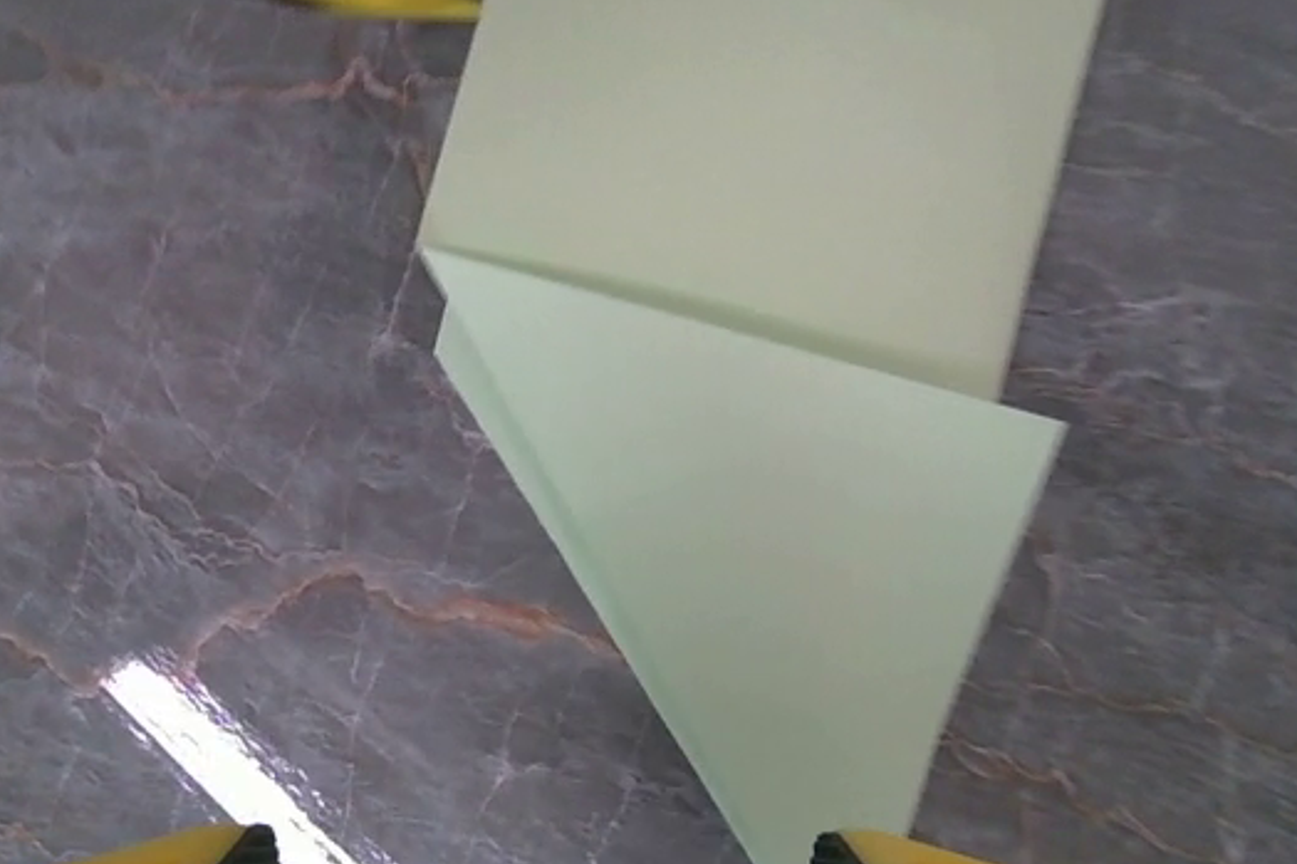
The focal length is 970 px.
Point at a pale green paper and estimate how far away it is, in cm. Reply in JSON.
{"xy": [788, 129], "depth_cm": 15.9}
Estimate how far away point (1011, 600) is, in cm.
15.3
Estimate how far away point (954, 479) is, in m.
0.145
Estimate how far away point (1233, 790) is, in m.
0.144
